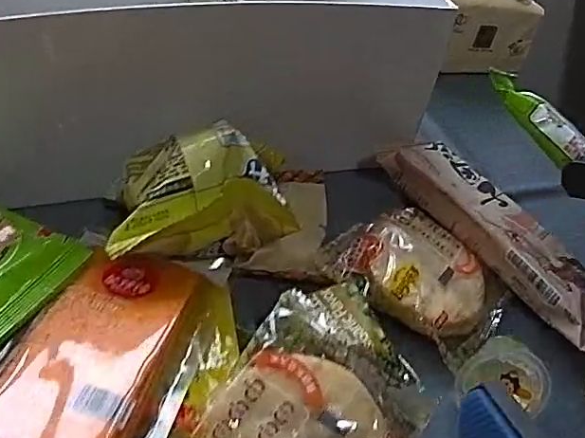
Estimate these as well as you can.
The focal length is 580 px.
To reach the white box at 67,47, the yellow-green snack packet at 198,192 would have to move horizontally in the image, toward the left.
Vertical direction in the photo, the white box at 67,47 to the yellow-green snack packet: down.
